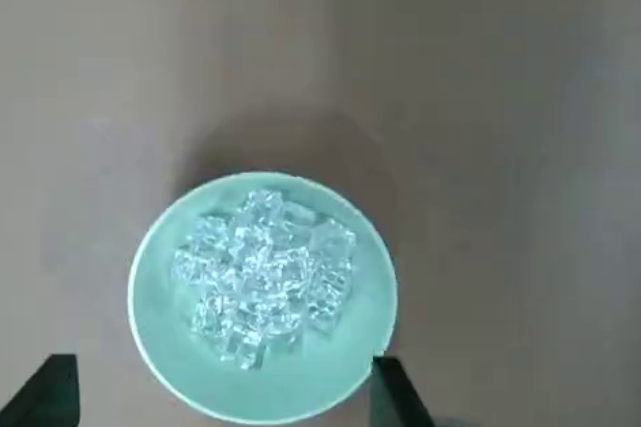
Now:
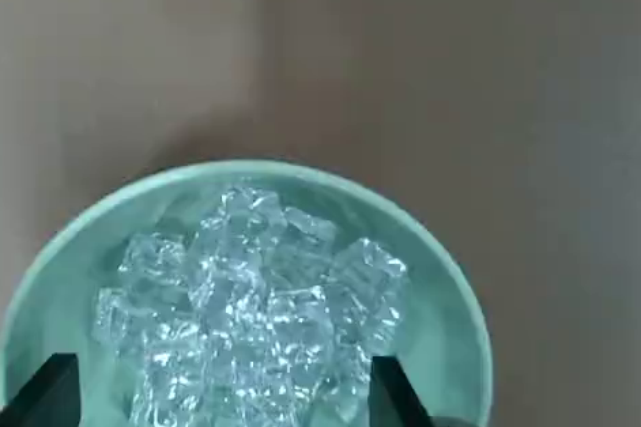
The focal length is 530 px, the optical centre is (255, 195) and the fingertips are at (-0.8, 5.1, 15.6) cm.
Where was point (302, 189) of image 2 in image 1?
[295, 189]
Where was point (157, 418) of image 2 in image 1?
[207, 328]
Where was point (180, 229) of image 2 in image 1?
[224, 212]
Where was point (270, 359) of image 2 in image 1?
[275, 292]
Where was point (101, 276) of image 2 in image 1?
[178, 239]
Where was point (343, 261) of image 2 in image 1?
[319, 232]
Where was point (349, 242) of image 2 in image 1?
[322, 220]
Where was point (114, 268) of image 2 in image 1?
[186, 235]
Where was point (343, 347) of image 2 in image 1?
[319, 284]
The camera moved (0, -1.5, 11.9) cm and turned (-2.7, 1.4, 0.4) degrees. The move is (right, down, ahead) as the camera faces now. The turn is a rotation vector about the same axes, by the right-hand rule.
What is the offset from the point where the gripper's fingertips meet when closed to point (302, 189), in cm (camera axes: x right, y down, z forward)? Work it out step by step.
In image 1: (295, 189)
Lens distortion: small, but the parallax is too slight for a reliable depth
Estimated depth ≈ 15.5 cm
Right of the camera = (x - centre x) * depth / focal length = (302 - 255) * 15.5 / 530 = 1.4 cm
Down from the camera = (y - centre y) * depth / focal length = (189 - 195) * 15.5 / 530 = -0.2 cm
From the fingertips = (right, down, depth) - fingertips = (1.4, -0.2, 15.5) - (-0.8, 5.1, 15.6) = (2.2, -5.3, -0.1) cm
Between the fingers? no
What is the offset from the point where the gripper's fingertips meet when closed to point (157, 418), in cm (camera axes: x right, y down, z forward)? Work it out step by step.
In image 1: (207, 328)
Lens distortion: small
Without the rotation = (207, 328) rotated by (2.7, -1.4, -0.4) degrees = (195, 302)
Disparity in y = 302 - 418 = -116 px
Pixels from centre = 302 - 195 = 107 px
Depth = (focal length * move down - pixels from centre * move ahead) / disparity = (530 * (-1.5) - 107 * 11.9) / (-116) = (-795 - 1273.3) / (-116) = -2068.3 / (-116) = 17.8 cm
Right of the camera = (x - centre x) * depth / focal length = (157 - 255) * 17.8 / 530 = -3.3 cm
Down from the camera = (y - centre y) * depth / focal length = (418 - 195) * 17.8 / 530 = 7.5 cm
From the fingertips = (right, down, depth) - fingertips = (-3.3, 7.5, 17.8) - (-0.8, 5.1, 15.6) = (-2.5, 2.4, 2.2) cm
Between the fingers? no
